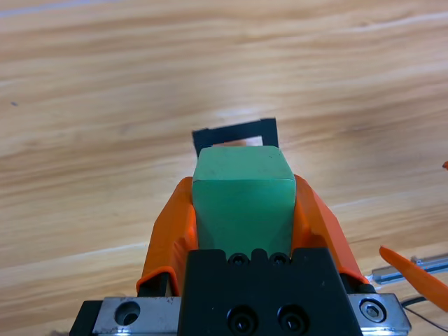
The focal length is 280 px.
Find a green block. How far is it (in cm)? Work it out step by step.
Location: (243, 185)
Endpoints: (193, 201), (295, 201)
Apparent span = 295 - 193 = 102 px
True span: about 4.3 cm
Distance = focal length * true span / apparent span = 280 * 4.3 / 102 = 11.8 cm
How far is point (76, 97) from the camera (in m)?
0.310
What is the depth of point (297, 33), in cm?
31.6
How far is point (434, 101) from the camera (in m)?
0.352
